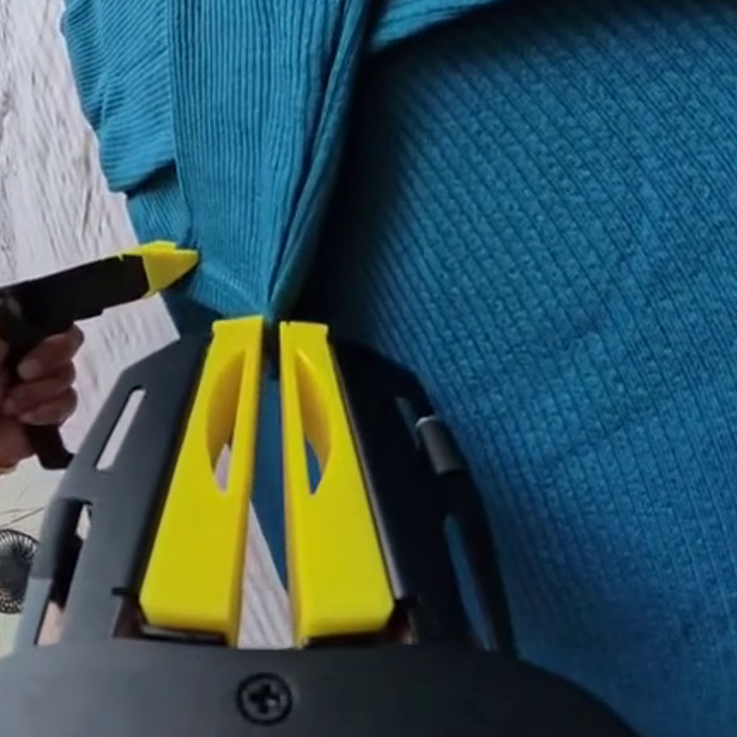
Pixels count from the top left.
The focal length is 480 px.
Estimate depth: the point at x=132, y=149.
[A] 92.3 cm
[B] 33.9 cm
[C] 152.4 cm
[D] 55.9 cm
B
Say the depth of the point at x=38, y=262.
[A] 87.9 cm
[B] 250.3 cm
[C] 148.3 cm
A
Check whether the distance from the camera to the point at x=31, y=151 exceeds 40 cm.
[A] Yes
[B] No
A
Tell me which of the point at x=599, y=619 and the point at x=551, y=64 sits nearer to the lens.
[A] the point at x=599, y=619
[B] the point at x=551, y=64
B
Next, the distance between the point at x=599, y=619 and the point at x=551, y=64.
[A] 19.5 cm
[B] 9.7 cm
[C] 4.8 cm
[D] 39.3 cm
A
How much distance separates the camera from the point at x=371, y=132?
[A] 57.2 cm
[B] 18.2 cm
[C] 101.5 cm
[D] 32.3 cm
B
